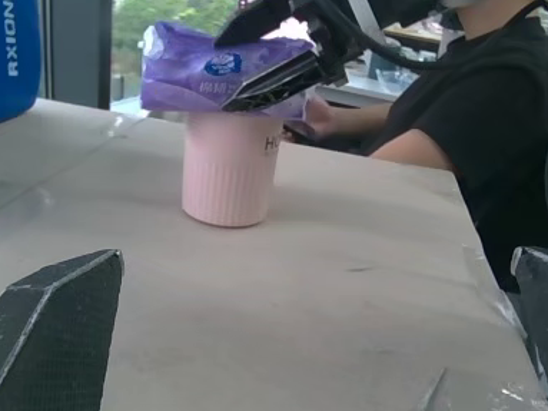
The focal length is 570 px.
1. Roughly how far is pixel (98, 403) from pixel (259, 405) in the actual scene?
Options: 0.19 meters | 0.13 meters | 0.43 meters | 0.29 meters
0.19 meters
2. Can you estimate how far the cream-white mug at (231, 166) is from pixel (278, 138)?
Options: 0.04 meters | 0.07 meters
0.04 meters
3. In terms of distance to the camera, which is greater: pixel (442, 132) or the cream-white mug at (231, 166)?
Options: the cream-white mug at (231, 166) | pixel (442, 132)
pixel (442, 132)
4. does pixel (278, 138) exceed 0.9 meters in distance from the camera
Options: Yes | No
No
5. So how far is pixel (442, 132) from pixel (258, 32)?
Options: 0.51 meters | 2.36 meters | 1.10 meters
0.51 meters
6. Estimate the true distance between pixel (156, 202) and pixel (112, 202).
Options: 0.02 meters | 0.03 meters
0.03 meters
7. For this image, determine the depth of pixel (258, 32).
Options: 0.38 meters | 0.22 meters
0.38 meters
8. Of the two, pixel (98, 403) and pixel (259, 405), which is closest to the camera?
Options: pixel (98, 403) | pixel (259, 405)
pixel (98, 403)
